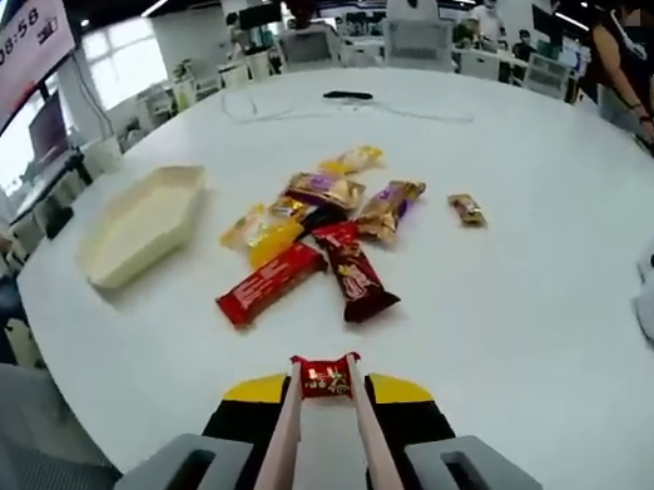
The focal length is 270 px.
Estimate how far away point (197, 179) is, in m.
0.31
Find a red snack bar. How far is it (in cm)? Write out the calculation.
Location: (297, 262)
Edge pixels: (227, 316), (315, 251)
Apparent span = √((315 − 227)² + (316 − 251)²) = 109 px
Actual span ≈ 8.2 cm
Distance from the camera = focal length × actual span ÷ apparent span = 270 × 8.2 ÷ 109 = 20.3 cm
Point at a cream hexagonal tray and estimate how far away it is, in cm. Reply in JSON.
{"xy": [147, 221], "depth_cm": 29.2}
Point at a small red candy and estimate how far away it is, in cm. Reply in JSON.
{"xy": [326, 377], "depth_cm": 12.6}
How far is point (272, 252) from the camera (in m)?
0.21
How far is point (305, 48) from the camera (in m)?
1.54
